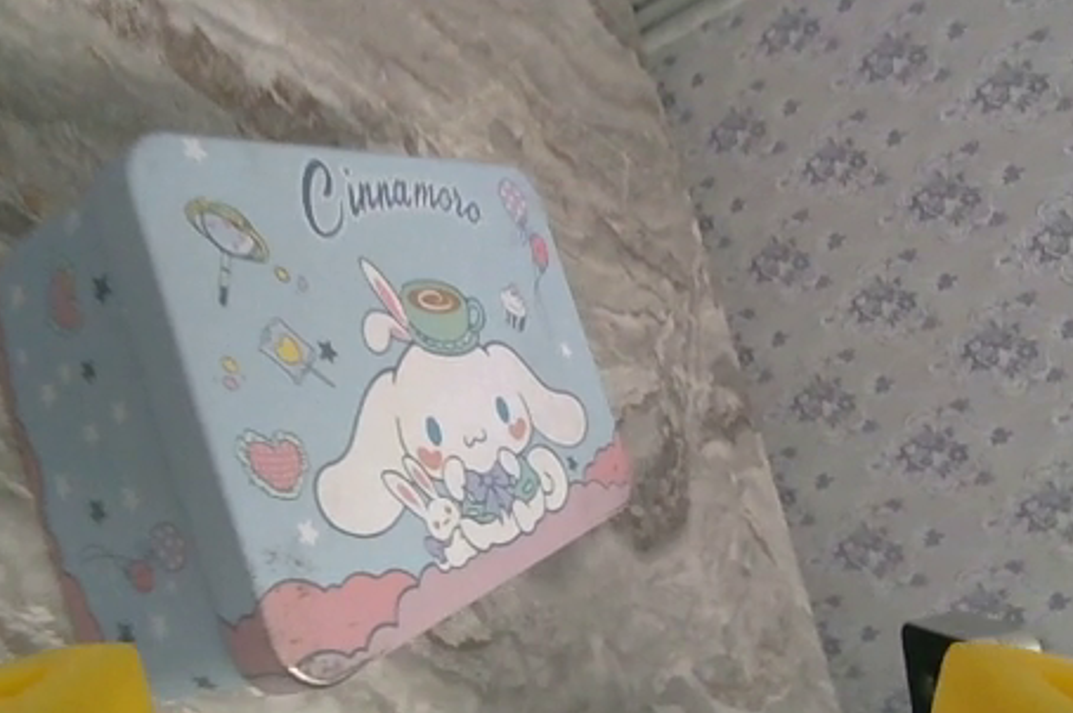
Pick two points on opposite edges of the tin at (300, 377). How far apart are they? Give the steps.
Physical size ≈ 12.9 cm
Endpoints: (228, 141), (384, 651)
Apparent size = √((384 − 228)² + (651 − 141)²) = 533 px
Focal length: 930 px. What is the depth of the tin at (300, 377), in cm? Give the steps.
Distance = focal length × physical size ÷ apparent size = 930 × 12.9 ÷ 533 = 22.5 cm
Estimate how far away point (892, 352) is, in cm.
65.7
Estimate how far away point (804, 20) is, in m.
0.719
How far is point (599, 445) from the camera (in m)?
0.328
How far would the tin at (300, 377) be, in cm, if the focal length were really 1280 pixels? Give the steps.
Distance = focal length × physical size ÷ apparent size = 1280 × 12.9 ÷ 533 = 31.0 cm
